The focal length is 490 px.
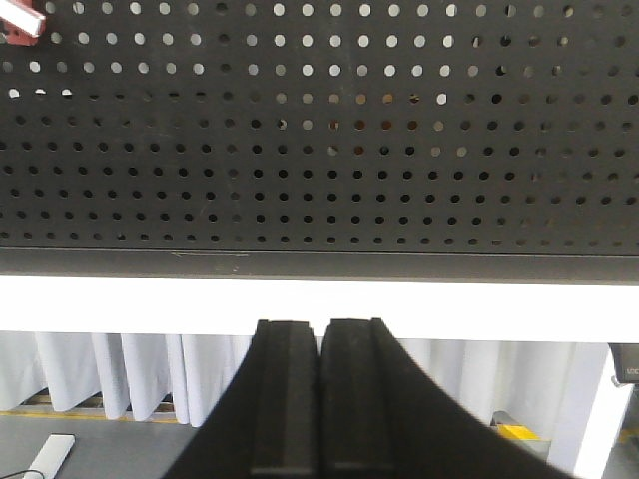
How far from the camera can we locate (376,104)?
29.8 centimetres

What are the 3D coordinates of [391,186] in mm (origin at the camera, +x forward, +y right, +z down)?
(319, 47, -24)

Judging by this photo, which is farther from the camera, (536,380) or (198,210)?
(536,380)

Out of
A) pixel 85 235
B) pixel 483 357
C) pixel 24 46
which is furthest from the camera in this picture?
pixel 483 357

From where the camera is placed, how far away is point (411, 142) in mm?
307

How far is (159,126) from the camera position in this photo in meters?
0.306

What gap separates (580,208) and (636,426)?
1260 millimetres

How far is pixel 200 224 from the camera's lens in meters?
0.333

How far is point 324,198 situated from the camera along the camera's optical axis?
1.061 ft

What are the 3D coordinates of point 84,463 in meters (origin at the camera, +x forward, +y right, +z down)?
(1.224, -0.578, 0.591)

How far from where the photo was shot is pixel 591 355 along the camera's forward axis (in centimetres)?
68.8

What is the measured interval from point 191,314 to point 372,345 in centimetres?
26.1

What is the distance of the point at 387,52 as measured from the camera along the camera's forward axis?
285 millimetres

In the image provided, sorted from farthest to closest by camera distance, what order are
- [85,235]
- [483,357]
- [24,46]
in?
[483,357], [85,235], [24,46]

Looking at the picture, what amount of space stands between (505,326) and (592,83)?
0.529 ft

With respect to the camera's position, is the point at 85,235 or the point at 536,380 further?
the point at 536,380

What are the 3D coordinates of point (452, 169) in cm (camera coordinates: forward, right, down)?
(31.3, 8.4, -3.5)

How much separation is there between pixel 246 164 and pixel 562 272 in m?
0.228

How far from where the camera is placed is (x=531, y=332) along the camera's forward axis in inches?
13.11

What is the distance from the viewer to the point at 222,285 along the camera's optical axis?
1.144ft

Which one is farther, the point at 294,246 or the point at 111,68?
the point at 294,246

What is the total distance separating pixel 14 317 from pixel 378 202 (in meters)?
0.260

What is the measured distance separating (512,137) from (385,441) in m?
0.269
